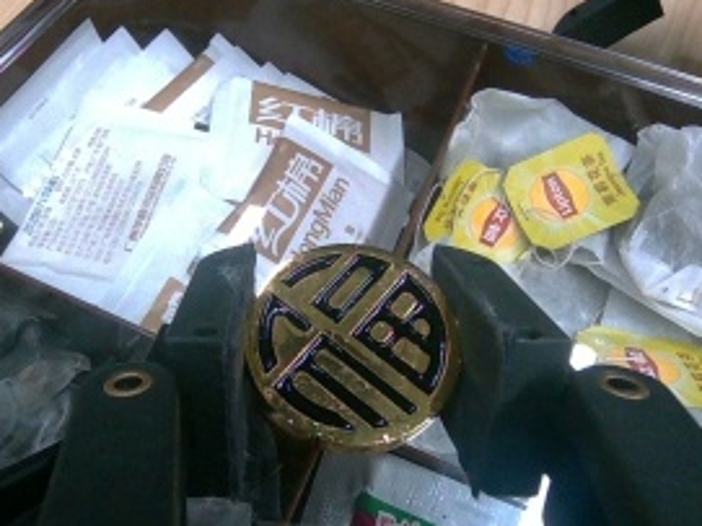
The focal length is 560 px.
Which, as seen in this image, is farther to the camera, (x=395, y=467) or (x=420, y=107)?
(x=420, y=107)

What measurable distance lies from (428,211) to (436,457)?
79 mm

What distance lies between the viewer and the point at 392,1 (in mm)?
179

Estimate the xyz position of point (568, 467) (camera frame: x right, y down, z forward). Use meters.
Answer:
(0.027, 0.025, 0.072)

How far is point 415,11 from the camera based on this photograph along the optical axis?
0.179m

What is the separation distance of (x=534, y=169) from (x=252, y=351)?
12.1cm

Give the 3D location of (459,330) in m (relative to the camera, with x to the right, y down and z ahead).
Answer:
(0.016, 0.010, 0.089)

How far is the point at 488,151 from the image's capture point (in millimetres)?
178

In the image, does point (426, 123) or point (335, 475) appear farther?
point (426, 123)

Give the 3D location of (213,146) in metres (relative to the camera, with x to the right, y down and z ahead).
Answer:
(-0.044, -0.037, 0.175)

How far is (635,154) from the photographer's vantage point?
17.2cm

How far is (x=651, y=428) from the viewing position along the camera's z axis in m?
0.066

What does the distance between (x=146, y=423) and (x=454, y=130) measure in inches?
5.19

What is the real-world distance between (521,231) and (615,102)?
0.047 meters

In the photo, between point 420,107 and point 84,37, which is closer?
point 84,37

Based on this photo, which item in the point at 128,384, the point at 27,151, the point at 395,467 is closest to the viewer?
the point at 128,384

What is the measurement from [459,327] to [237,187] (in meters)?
0.097

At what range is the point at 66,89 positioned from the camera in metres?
0.174

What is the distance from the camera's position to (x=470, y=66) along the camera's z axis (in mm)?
183

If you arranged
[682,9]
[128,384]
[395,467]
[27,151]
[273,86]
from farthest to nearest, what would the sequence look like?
1. [682,9]
2. [273,86]
3. [27,151]
4. [395,467]
5. [128,384]

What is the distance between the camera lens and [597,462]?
0.211 ft

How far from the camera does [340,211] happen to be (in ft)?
0.570

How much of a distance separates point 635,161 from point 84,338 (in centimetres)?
15.9
